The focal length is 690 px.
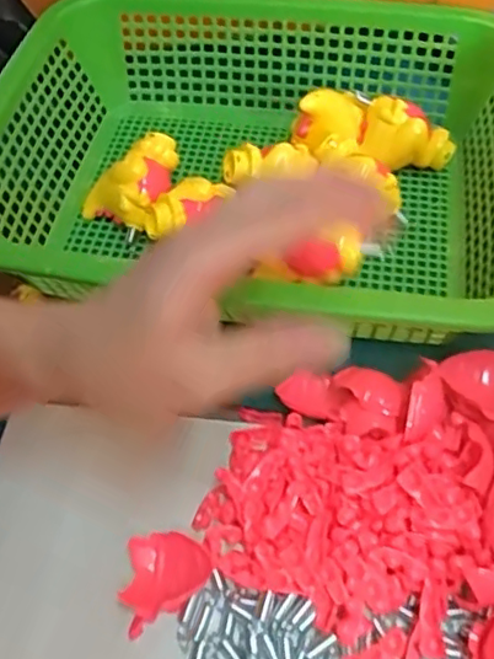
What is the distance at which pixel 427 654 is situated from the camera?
33.1 centimetres

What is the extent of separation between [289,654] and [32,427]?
0.596ft

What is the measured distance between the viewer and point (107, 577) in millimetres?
377

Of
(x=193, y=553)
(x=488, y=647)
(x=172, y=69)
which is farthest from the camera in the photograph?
(x=172, y=69)

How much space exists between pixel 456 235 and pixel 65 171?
284mm

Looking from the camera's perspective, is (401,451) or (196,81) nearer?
(401,451)

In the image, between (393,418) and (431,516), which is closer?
(431,516)

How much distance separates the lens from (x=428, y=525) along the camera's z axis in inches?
13.28

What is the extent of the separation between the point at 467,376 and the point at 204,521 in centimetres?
16.1

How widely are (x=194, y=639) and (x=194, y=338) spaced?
0.553ft

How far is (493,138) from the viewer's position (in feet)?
1.476

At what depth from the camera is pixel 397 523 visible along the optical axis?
1.130ft

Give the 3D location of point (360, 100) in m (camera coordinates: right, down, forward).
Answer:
(0.083, -0.168, 0.487)

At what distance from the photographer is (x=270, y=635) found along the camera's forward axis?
1.123 ft

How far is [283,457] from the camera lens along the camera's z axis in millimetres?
376

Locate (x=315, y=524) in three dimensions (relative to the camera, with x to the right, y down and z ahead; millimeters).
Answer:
(34, 96, 357)

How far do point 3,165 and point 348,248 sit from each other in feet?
0.750

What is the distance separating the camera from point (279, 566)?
1.133 feet

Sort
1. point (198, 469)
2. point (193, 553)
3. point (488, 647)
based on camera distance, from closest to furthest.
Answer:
point (488, 647) → point (193, 553) → point (198, 469)

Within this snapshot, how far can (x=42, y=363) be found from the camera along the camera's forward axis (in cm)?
27.7

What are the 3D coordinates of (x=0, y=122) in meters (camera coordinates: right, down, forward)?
(-0.157, -0.132, 0.429)

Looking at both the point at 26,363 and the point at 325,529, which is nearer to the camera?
the point at 26,363

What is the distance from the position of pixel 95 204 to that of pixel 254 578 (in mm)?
271
